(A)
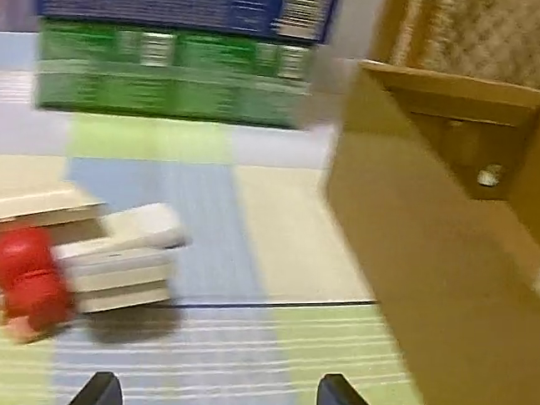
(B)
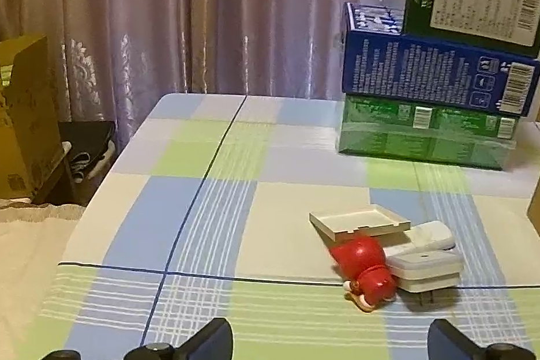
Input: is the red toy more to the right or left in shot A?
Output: Left.
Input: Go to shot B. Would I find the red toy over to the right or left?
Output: Right.
